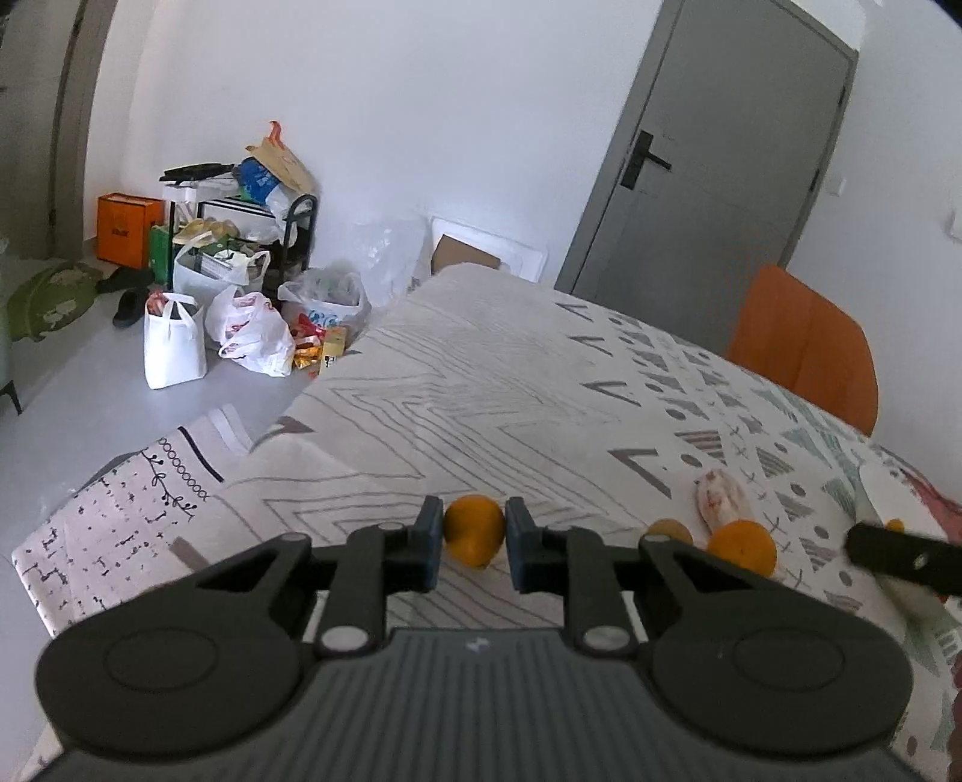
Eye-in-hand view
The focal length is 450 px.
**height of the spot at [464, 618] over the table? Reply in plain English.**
Its height is 0.0 inches.

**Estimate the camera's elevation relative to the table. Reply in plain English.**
It's 5.3 inches up.

